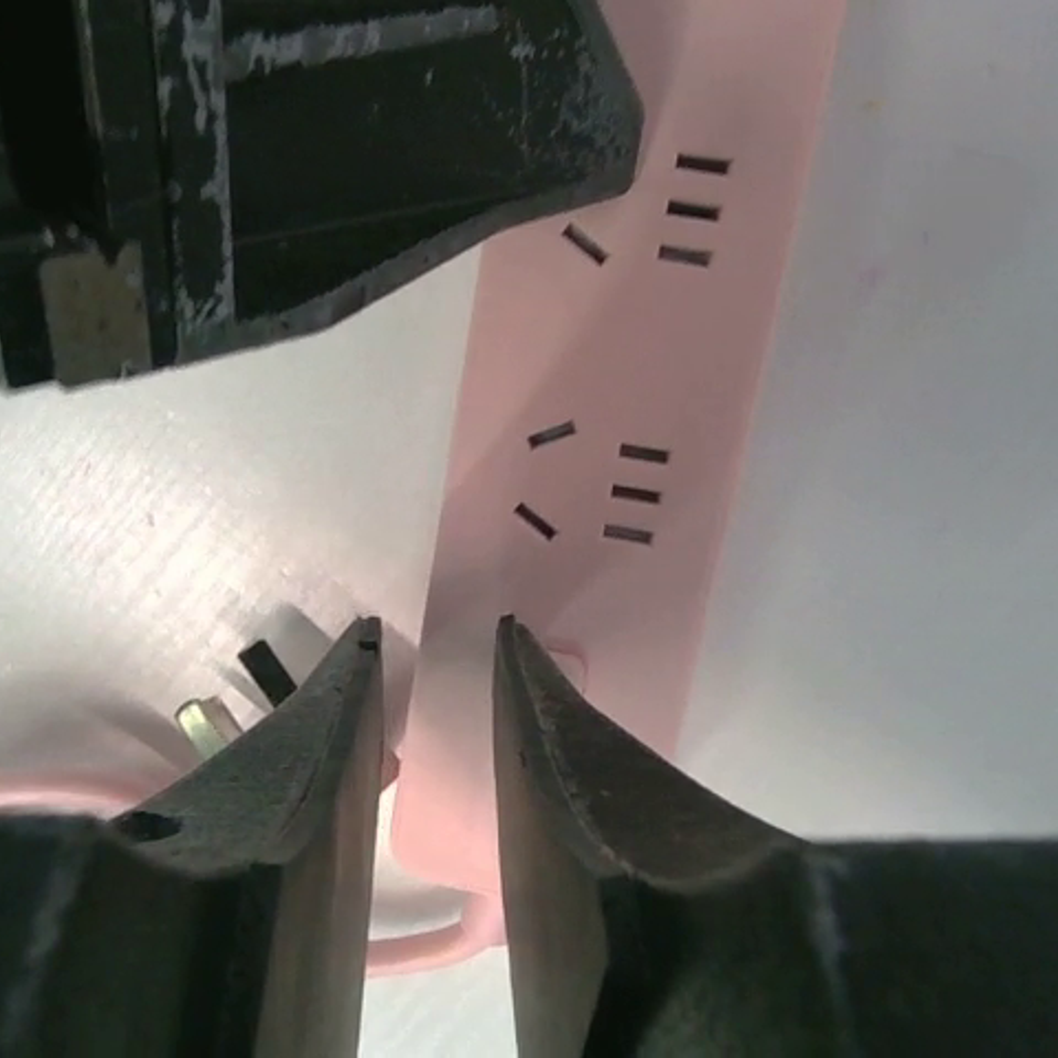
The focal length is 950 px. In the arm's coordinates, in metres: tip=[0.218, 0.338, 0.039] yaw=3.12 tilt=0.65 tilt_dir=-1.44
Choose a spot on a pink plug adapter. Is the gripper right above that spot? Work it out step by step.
Pink plug adapter: pixel (624, 314)
Going straight down, the gripper lands at: (447, 610)
Offset right in the image ≈ 0.028 m
Offset up in the image ≈ 0.050 m
Image right, in the arm's axes = (cos(yaw), sin(yaw)) = (cos(3.12), sin(3.12)) = (-1.000, 0.022)
Image up, in the arm's axes = (-sin(yaw), cos(yaw)) = (-0.022, -1.000)
Move = offset right · image right + offset up · image up = 0.028 · (-1.000, 0.022) + 0.050 · (-0.022, -1.000) = (-0.029, -0.049) m
Goal = tip + move = (0.218, 0.338) + (-0.029, -0.049) = (0.189, 0.289) m
Distance to move = √((-0.029)² + (-0.049)²) = 0.057 m
Lined up (within 0.02 m)? 0.057 ≥ 0.02, so no
